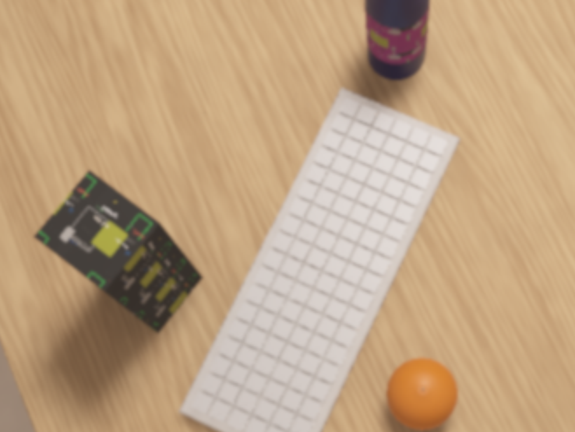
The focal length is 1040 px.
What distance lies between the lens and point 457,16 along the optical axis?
1.07 m

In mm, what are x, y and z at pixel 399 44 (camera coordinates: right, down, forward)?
(105, -160, 980)

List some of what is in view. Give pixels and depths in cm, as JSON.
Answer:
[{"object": "box", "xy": [121, 250], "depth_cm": 82.9}, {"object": "bottle", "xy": [397, 2], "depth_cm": 91.4}]

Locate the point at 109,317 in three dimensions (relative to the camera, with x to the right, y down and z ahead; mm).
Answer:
(-174, 99, 1019)

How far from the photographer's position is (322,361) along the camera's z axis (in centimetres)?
97.2

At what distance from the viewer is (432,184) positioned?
1.01 metres

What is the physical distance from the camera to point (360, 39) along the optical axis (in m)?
1.07

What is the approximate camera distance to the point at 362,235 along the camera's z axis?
1.00 meters

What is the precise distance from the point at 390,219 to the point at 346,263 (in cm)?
6.0

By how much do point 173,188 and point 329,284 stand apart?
189mm

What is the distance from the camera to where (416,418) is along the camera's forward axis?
2.994 feet

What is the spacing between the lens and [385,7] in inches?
36.31

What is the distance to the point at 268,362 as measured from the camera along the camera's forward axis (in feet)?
3.19
